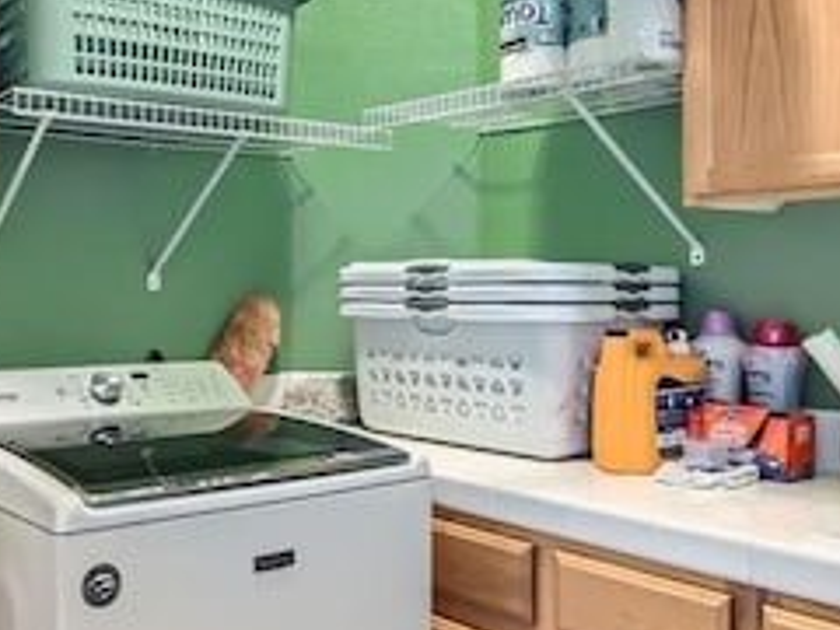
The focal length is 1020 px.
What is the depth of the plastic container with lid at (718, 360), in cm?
191.5
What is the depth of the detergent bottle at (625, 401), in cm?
181.9
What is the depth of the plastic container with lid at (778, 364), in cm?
186.0
